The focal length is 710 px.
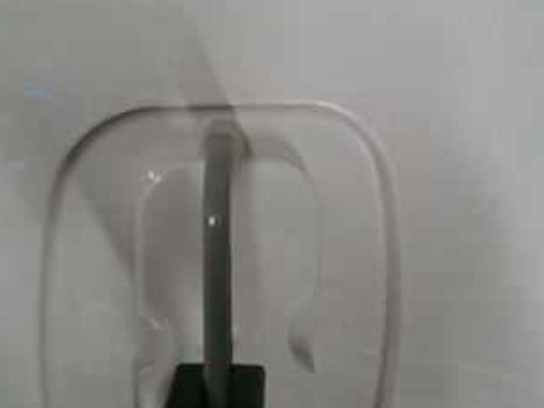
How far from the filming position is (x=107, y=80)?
0.17 metres

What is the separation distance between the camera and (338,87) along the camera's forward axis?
0.18 meters

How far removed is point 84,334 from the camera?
176 mm

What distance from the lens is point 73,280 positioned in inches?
6.78

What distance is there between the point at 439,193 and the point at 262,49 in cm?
6.1

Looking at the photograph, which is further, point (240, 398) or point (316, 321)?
point (316, 321)

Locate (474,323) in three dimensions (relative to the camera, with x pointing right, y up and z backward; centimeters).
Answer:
(5.6, -3.3, -19.8)

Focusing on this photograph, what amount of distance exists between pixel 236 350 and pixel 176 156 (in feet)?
0.18

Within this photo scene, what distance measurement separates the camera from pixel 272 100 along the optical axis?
0.573 ft

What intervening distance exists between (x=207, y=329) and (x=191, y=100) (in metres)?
0.06

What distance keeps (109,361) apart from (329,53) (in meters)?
0.10

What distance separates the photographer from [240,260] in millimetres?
182

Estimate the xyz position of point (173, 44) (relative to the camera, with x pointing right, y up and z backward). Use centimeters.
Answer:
(-2.4, 3.8, -16.7)

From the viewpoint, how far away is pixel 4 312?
0.557 ft

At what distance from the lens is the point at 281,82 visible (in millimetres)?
174

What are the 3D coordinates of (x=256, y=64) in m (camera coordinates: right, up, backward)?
(-0.004, 0.035, -0.172)

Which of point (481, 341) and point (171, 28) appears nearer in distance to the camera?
point (171, 28)

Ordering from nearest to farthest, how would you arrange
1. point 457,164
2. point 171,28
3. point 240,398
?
point 240,398 → point 171,28 → point 457,164

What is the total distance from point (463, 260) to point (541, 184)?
0.099 feet

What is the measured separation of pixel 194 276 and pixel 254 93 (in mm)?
48

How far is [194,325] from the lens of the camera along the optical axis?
0.18 meters

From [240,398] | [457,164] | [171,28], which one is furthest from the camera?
[457,164]

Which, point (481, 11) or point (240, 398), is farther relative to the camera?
point (481, 11)
